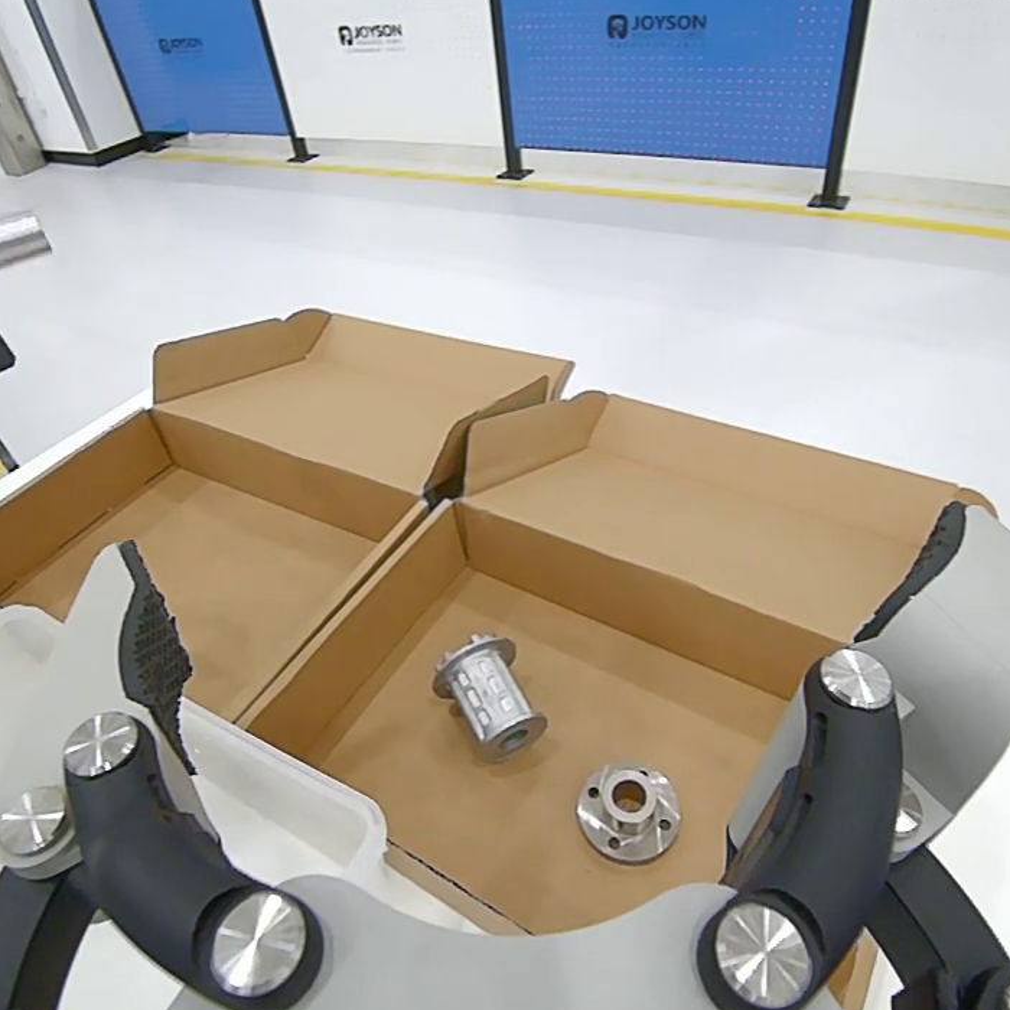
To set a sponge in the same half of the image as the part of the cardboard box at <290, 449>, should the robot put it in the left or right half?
left

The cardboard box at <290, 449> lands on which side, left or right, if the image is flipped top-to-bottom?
left

